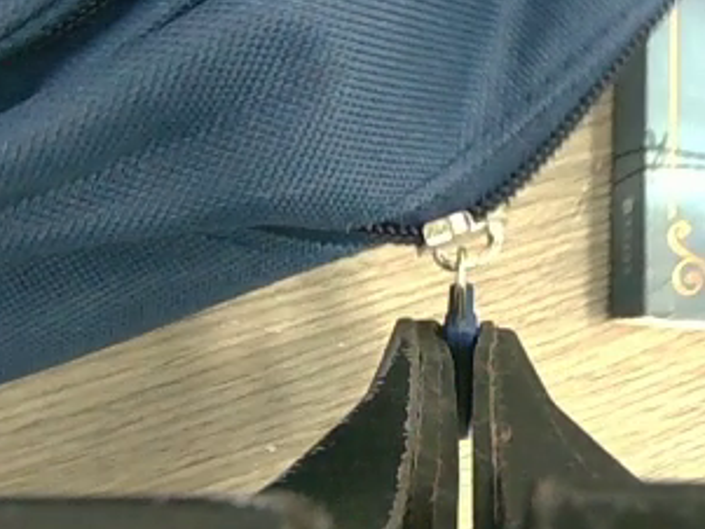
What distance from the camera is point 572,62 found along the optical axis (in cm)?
13.6

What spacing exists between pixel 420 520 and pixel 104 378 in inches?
5.03

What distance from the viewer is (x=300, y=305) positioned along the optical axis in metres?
0.20

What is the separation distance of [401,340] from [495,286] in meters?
0.08

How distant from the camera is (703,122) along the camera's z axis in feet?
0.70

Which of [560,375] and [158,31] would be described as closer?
[158,31]

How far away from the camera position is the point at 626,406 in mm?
219

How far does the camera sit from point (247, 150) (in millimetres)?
133

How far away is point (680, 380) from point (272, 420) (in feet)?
0.33

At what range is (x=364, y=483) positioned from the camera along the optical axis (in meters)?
0.09

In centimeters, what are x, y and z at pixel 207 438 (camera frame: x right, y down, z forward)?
(-2.9, 3.6, 19.7)

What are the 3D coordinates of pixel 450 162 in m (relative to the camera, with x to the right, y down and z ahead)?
(0.014, -0.015, 0.134)

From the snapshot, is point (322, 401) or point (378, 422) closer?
point (378, 422)

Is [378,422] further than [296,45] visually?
No

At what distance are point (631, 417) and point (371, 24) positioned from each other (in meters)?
0.13

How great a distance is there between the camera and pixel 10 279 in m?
0.14

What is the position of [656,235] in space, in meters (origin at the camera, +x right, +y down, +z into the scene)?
(0.071, -0.007, 0.209)

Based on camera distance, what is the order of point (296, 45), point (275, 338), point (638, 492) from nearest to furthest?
point (638, 492)
point (296, 45)
point (275, 338)

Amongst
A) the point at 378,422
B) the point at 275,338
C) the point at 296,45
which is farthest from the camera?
the point at 275,338

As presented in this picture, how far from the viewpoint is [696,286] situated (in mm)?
209

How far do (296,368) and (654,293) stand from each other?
83 mm

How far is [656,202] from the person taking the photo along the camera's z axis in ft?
0.69

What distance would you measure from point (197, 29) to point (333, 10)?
0.02 metres
